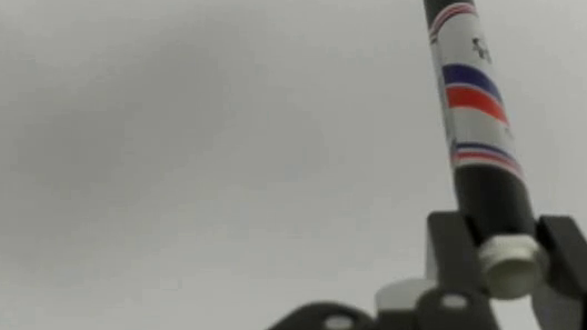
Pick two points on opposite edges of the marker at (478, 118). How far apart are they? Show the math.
Actual size ~ 1.5 cm
Opposite edges: (444, 128), (504, 111)
Apparent size = sqrt((504 - 444)**2 + (128 - 111)**2) = 62 px
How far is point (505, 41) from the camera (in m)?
0.365
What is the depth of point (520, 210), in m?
0.168
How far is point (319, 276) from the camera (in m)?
0.407
